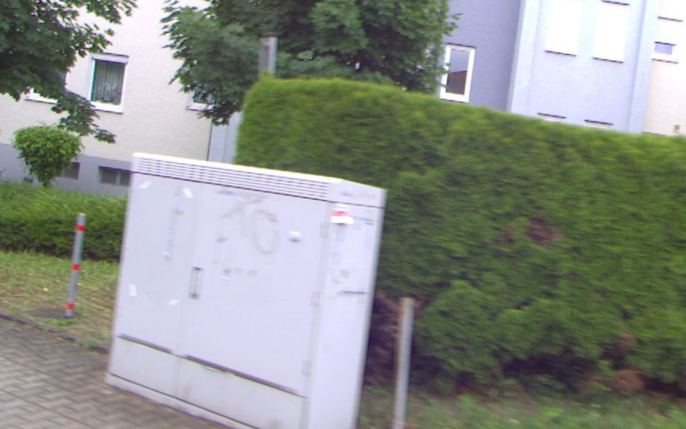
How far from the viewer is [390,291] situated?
4.84 metres

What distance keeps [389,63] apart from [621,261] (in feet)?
22.0

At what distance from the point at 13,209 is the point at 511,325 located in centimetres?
889

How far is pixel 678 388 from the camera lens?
5.39m

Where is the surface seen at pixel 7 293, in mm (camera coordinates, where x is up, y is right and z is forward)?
(-786, -3411, 7881)

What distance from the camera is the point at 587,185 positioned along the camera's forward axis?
471 cm

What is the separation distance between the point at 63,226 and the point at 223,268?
686 cm

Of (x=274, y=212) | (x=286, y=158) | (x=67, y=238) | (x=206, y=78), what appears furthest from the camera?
(x=67, y=238)

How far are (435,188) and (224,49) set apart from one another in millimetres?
5984

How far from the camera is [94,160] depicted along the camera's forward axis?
727 inches

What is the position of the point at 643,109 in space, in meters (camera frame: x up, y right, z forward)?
(2.37, 7.12, 16.98)

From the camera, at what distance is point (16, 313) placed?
7.03 meters

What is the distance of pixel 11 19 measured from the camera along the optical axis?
36.3 ft

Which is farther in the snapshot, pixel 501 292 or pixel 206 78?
pixel 206 78

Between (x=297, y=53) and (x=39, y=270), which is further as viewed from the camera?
(x=297, y=53)

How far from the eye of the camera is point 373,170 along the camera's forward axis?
4741 millimetres

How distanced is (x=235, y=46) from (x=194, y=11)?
34.7 inches

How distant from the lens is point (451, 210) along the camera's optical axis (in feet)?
15.3

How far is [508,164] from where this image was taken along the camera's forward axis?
471 cm

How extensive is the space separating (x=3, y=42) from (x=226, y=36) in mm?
3577

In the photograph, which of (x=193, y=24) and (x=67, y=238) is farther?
(x=67, y=238)

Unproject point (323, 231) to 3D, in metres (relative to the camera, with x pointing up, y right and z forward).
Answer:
(-0.09, -0.10, 4.12)

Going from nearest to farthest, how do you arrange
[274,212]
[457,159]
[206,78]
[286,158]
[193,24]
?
1. [274,212]
2. [457,159]
3. [286,158]
4. [193,24]
5. [206,78]
